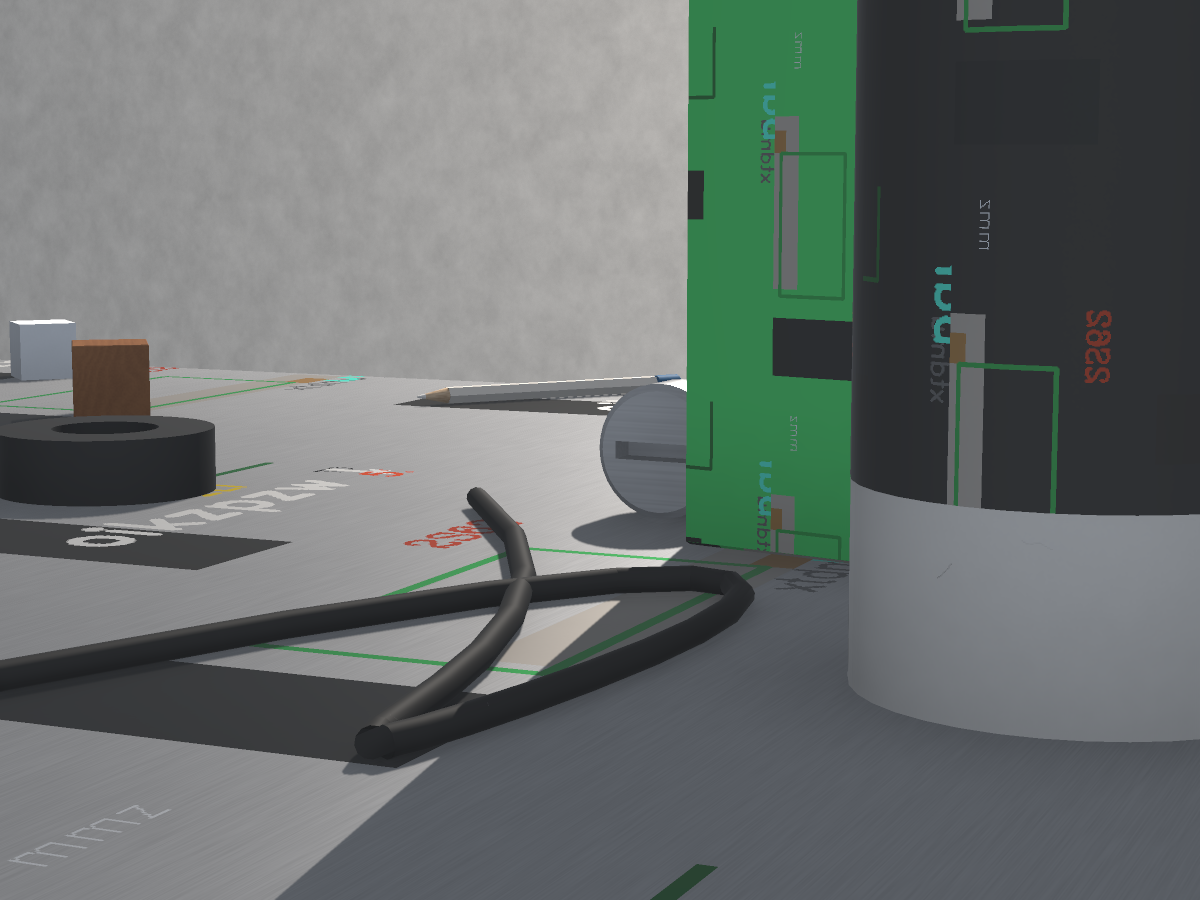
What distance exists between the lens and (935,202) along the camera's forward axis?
1.334 feet

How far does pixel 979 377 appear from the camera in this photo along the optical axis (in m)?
0.404

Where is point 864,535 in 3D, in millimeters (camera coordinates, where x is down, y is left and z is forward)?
(16, -49, 433)

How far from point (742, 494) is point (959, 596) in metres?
0.186

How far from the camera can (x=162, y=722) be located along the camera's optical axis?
1.369ft

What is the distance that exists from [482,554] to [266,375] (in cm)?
48.7

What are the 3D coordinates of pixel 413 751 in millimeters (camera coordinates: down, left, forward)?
(51, 32, 394)

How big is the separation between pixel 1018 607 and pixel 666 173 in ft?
10.773

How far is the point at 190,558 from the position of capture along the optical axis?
1.918 feet

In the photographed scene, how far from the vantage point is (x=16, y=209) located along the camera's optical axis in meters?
4.561

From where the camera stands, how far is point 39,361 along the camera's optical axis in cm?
103.6

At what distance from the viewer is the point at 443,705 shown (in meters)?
0.424

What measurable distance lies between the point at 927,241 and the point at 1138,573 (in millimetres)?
69

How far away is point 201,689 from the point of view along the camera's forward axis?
0.443 metres

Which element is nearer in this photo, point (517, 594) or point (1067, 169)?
point (1067, 169)

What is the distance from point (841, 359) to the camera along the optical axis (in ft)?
1.878

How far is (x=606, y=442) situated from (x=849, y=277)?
0.109 meters

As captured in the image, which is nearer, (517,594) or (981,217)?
(981,217)

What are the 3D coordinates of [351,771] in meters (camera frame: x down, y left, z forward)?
(0.053, 0.041, 0.384)
